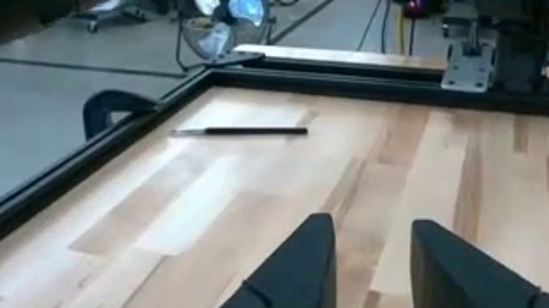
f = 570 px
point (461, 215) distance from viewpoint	43 cm.
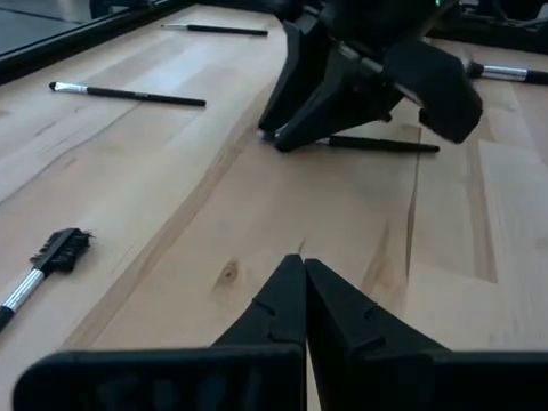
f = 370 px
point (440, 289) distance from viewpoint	18 cm.
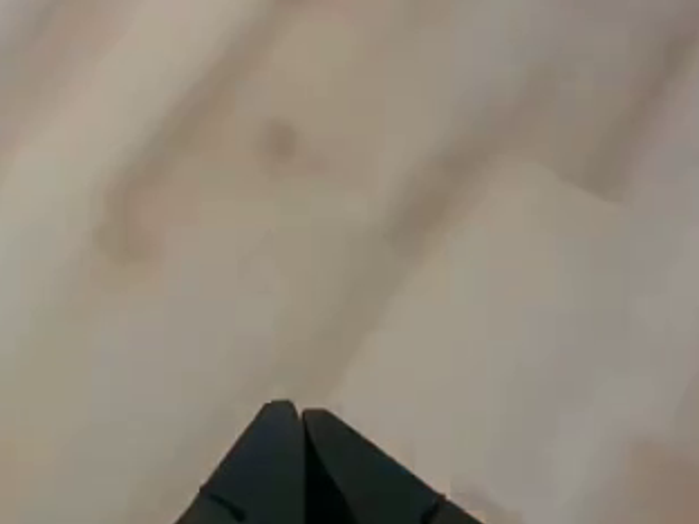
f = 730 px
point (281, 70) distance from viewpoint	33 cm.
